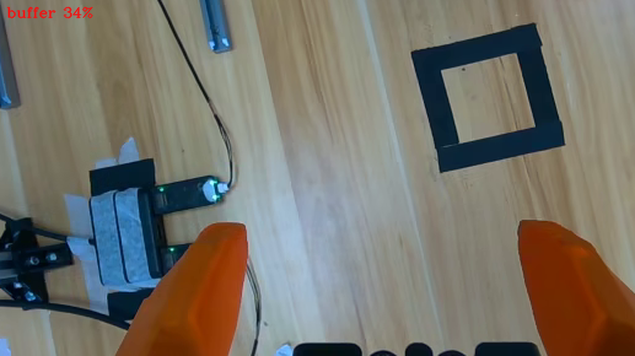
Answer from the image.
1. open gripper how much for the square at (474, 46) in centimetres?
About 10.1 centimetres
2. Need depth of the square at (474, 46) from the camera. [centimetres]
About 38.9 centimetres
